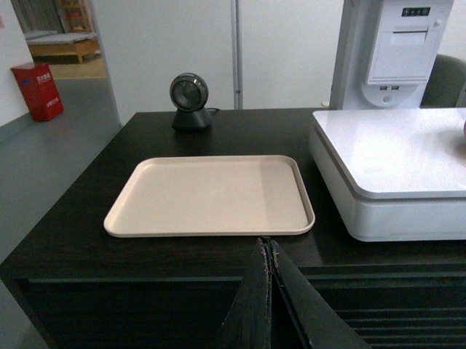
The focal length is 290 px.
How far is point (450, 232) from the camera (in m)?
0.353
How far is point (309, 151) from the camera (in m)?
0.612
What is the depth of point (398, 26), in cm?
52.3
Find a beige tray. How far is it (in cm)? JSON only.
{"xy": [201, 195], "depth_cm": 48.7}
